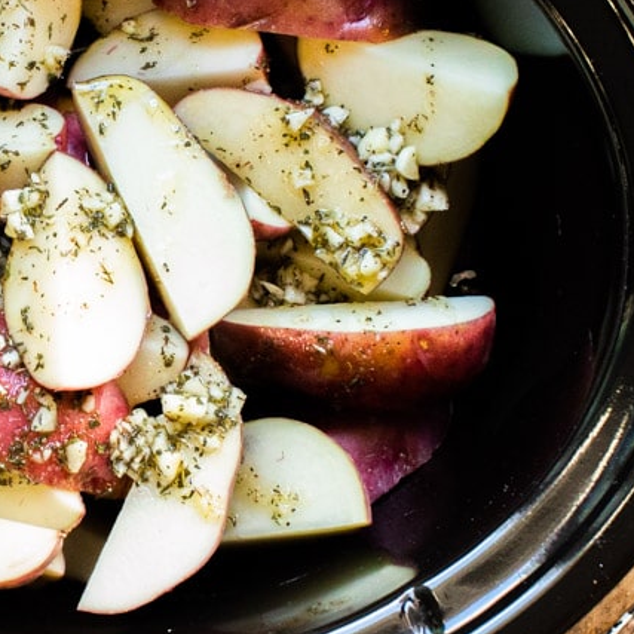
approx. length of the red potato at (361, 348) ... 0.07 m
